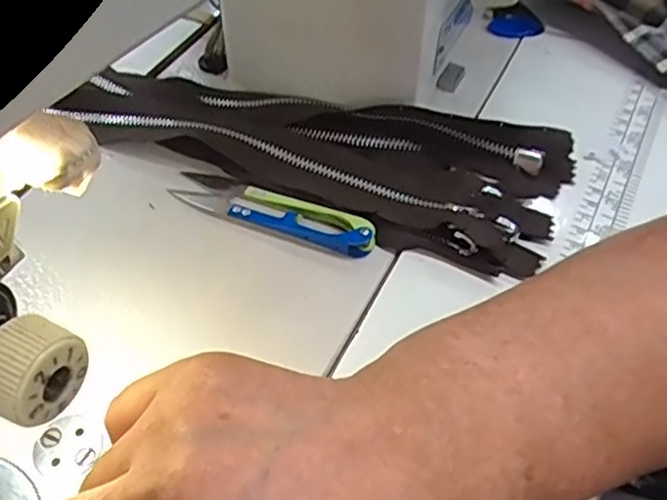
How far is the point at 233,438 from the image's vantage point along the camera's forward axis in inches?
7.07

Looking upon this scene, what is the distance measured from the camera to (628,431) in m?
0.206

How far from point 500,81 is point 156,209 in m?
0.211

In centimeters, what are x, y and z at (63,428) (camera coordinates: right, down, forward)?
(-10.2, 6.7, 25.0)

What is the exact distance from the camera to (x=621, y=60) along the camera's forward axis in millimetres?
398

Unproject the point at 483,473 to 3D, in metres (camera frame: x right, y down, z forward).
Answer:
(0.043, 0.064, 0.190)

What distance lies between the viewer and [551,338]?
0.211 m

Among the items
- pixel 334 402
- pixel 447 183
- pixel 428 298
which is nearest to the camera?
pixel 334 402

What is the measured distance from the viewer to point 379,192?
0.321 meters

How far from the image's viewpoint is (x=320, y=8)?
0.339m

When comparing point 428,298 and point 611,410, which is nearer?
point 611,410

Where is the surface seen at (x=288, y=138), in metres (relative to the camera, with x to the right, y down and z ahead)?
(-0.023, -0.057, 0.337)

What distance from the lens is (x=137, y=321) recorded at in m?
0.291

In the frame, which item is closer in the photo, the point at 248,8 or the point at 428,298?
the point at 428,298

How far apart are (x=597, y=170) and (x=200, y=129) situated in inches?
7.97

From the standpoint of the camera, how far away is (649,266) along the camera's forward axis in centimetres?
22.8

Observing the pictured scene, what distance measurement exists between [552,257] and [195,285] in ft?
0.532

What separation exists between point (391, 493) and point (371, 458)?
0.011 meters

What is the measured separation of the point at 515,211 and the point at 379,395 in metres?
0.144

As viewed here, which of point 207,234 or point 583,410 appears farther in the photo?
point 207,234

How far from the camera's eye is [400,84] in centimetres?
34.3

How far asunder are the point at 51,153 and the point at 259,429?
9.1 centimetres

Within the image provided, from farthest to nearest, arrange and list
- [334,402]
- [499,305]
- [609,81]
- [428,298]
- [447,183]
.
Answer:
[609,81] > [447,183] > [428,298] > [499,305] > [334,402]
